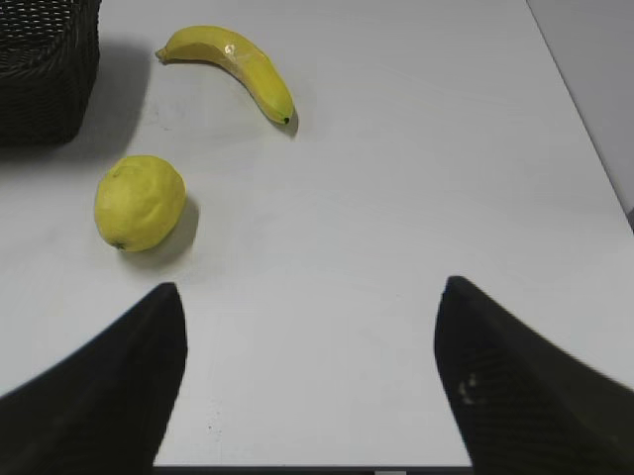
Query: How far does the yellow fruit @ column 140, row 202 sit from the gripper fingertips? Measure in m. A rough figure will do. Return JSON.
Result: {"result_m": 0.26}
Query: What side-to-side motion aligns the claw with the black basket @ column 55, row 101? Measure in m. A rough figure will do. Return JSON. Count left as positive.
Result: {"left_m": 0.21}
Query: Along the gripper's pointing direction, how far is the fingertip plane from the black basket @ column 55, row 101? Measure in m. A rough figure will do. Return JSON.
Result: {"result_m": 0.31}
